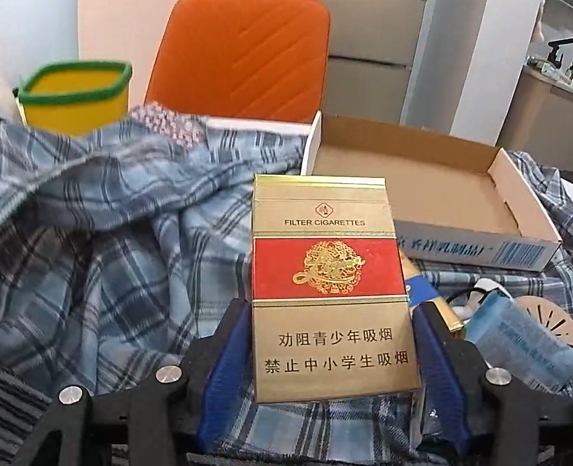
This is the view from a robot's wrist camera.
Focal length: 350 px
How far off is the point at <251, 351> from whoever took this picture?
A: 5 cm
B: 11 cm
B
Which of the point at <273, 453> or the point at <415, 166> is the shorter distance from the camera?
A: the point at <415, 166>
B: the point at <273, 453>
B
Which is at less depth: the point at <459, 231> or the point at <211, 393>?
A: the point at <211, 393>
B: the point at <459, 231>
A
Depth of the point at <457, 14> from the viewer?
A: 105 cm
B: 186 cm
A
